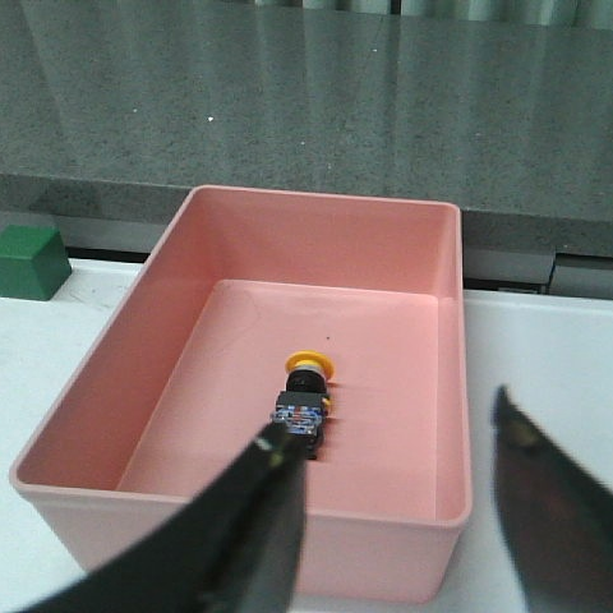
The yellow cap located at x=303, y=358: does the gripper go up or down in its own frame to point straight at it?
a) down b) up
a

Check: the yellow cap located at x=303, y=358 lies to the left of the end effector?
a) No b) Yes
b

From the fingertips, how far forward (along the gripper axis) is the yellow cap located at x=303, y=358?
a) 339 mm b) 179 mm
a

